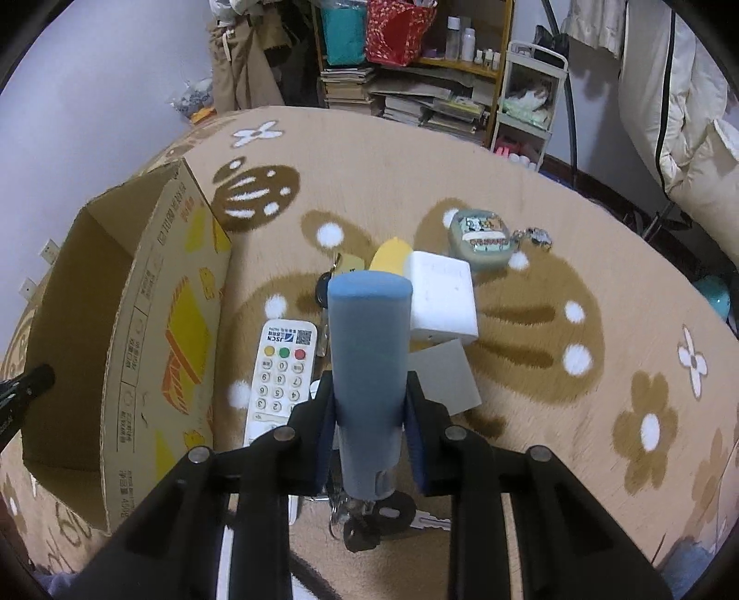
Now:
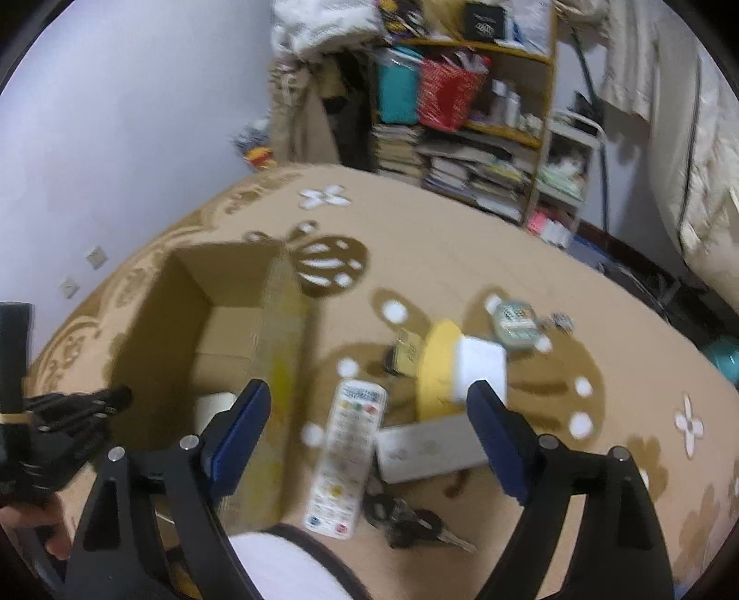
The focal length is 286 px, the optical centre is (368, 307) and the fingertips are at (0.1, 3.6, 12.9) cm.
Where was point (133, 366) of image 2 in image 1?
[50, 340]
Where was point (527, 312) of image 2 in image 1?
[495, 222]
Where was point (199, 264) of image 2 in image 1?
[107, 213]
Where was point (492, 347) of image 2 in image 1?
[452, 264]
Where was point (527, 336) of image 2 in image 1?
[497, 250]
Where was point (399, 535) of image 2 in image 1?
[356, 535]
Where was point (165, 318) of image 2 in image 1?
[79, 282]
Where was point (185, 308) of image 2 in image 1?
[103, 268]
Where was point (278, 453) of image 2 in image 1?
[195, 418]
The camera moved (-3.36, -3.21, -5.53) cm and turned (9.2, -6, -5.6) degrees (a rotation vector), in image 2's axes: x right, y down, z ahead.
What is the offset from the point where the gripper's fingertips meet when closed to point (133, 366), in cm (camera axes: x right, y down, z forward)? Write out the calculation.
Match in image 1: (50, 340)
Lens distortion: too large to triangulate
Estimated depth ≈ 19.5 cm
Right of the camera ≈ -21.9 cm
Down from the camera ≈ 5.6 cm
Offset = (right, down, depth) - fingertips = (-21.9, 5.6, 19.5) - (0.1, 3.6, 12.9) = (-22.0, 2.0, 6.6) cm
Would the fingertips close on that exact spot? no
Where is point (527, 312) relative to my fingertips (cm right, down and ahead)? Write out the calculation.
Match in image 1: (495, 222)
Lens distortion: too large to triangulate
Estimated depth ≈ 28.1 cm
Right of the camera ≈ 17.7 cm
Down from the camera ≈ 0.6 cm
Offset = (right, down, depth) - fingertips = (17.7, 0.6, 28.1) - (0.1, 3.6, 12.9) = (17.6, -3.0, 15.2) cm
Would the fingertips close on that exact spot? no
